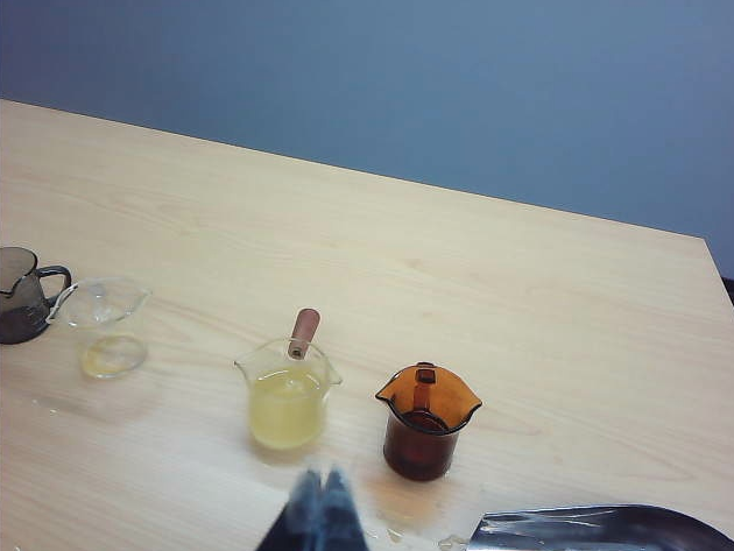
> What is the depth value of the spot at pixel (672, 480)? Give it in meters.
0.397
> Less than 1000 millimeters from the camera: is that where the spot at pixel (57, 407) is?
Yes
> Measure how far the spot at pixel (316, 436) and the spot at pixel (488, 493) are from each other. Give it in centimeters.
13.1
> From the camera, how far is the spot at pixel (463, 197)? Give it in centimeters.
71.8
